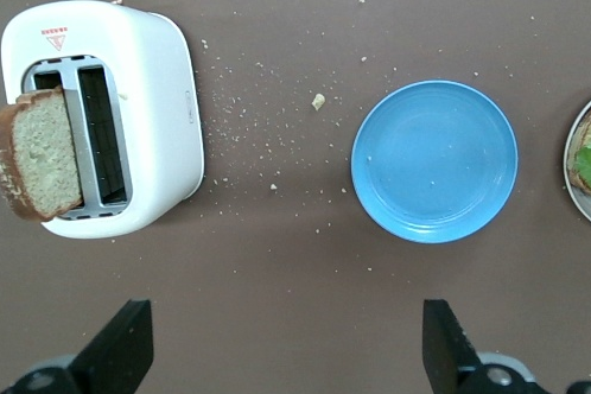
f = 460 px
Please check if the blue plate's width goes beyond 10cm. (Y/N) Y
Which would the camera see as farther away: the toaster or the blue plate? The blue plate
